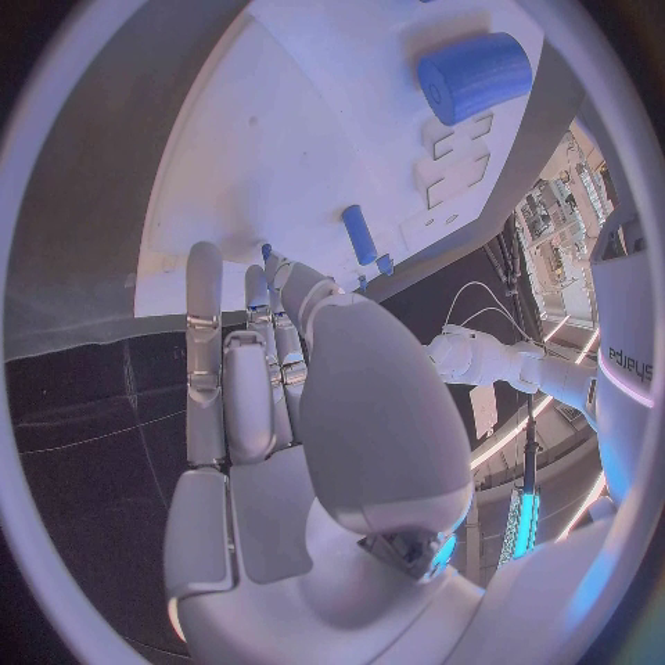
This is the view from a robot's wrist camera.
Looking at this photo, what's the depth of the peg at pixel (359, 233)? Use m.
Depth: 0.134 m.

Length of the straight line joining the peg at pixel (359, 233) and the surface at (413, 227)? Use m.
Just about 0.140 m.

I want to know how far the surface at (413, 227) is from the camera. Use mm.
That's 224 mm.

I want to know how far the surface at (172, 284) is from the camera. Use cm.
13.6 cm from the camera.

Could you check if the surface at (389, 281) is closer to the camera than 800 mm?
yes

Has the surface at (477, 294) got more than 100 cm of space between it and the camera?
no

